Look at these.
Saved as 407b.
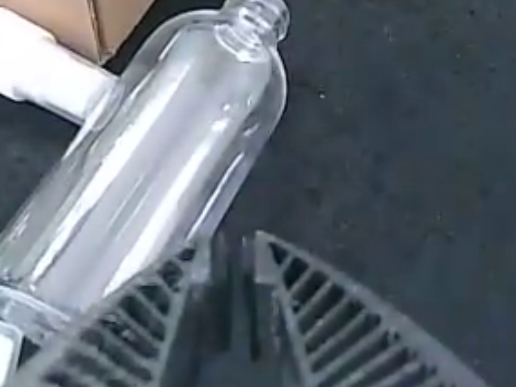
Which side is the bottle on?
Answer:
left
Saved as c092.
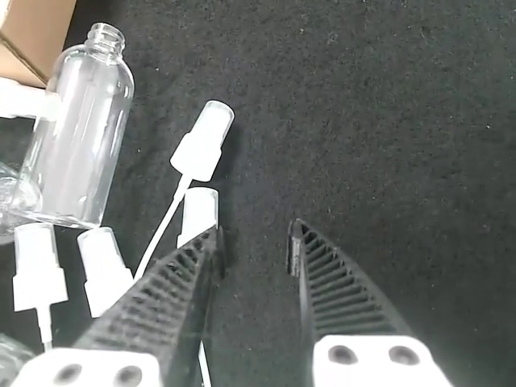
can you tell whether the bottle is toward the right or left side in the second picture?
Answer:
left
